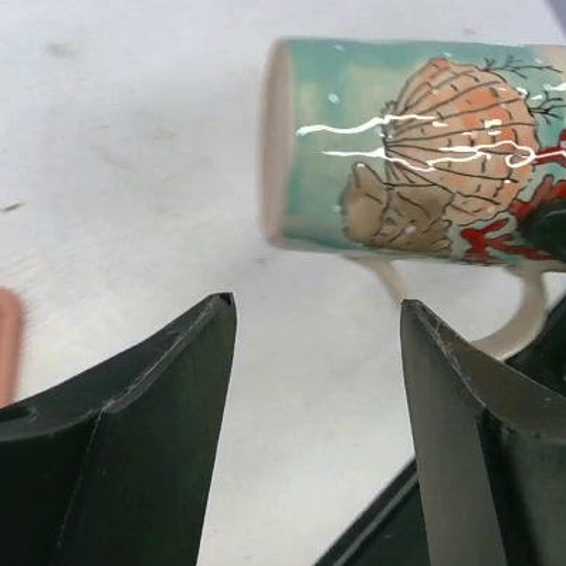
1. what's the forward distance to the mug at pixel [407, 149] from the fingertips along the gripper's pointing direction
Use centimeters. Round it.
Approx. 5 centimeters
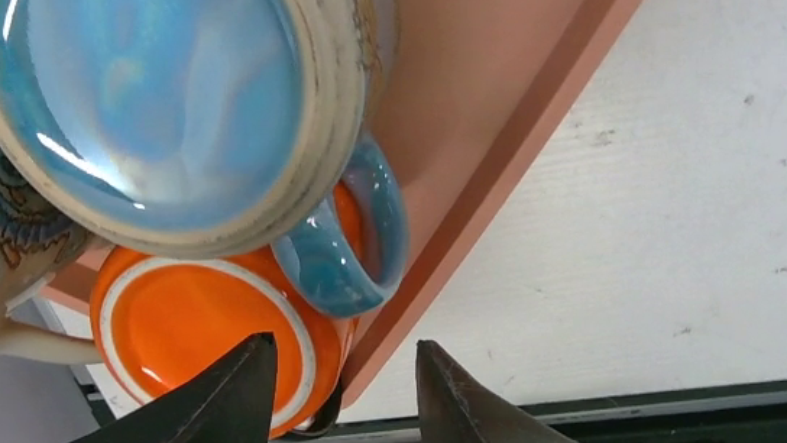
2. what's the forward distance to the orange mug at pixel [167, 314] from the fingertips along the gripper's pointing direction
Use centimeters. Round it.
Approx. 2 centimeters
